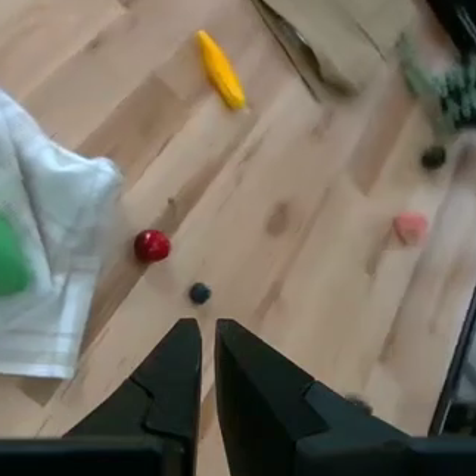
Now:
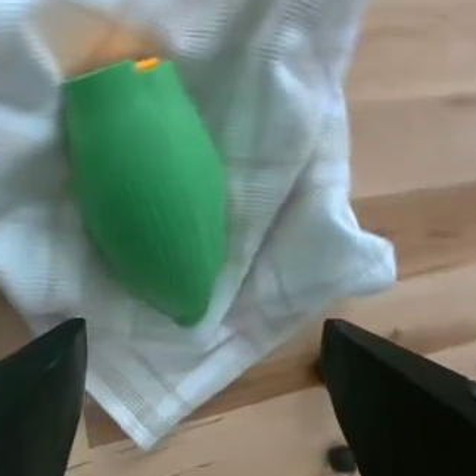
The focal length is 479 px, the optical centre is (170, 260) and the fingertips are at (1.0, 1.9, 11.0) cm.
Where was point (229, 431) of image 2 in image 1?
[118, 331]
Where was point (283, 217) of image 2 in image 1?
[30, 189]
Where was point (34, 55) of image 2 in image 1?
out of view
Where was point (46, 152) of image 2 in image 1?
out of view
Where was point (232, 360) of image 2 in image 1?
[79, 290]
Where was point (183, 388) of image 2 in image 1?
[63, 327]
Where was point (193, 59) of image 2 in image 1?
out of view
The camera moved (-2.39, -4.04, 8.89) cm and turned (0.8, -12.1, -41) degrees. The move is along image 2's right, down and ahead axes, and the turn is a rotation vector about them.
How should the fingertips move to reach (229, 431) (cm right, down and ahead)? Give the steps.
In image 1: (118, 331)
Lens distortion: small
Without the rotation = (118, 331) rotated by (-0.8, 12.1, 41) degrees = (175, 320)
Parallax in y = 320 − 431 = -111 px
Pixels from centre = 320 − 260 = 60 px
Depth = (focal length × move down − pixels from centre × move ahead) ÷ parallax = (479 × (-4.04) − 60 × 8.89) ÷ (-111) = (-1935.16 − 533.4) ÷ (-111) = -2468.56 ÷ (-111) = 22.2 cm
Right of the camera = (x − centre x) × depth ÷ focal length = (229 − 170) × 22.2 ÷ 479 = 2.7 cm
Down from the camera = (y − centre y) × depth ÷ focal length = (431 − 260) × 22.2 ÷ 479 = 7.9 cm
From the fingertips = (right, down, depth) − fingertips = (2.7, 7.9, 22.2) − (1.0, 1.9, 11.0) = (1.7, 6.0, 11.2) cm
Between the fingers? no
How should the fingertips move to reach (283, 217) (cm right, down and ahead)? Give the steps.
In image 1: (30, 189)
Lens distortion: small
Without the rotation = (30, 189) rotated by (-0.8, 12.1, 41) degrees = (202, 159)
Parallax in x = 202 − 283 = -81 px
Pixels from centre = 202 − 170 = 32 px
Depth = (focal length × move right − pixels from centre × move ahead) ÷ parallax = (479 × (-2.39) − 32 × 8.89) ÷ (-81) = (-1144.81 − 284.48) ÷ (-81) = -1429.29 ÷ (-81) = 17.6 cm
Right of the camera = (x − centre x) × depth ÷ focal length = (283 − 170) × 17.6 ÷ 479 = 4.2 cm
Down from the camera = (y − centre y) × depth ÷ focal length = (217 − 260) × 17.6 ÷ 479 = -1.6 cm
From the fingertips = (right, down, depth) − fingertips = (4.2, -1.6, 17.6) − (1.0, 1.9, 11.0) = (3.2, -3.5, 6.6) cm
Between the fingers? no
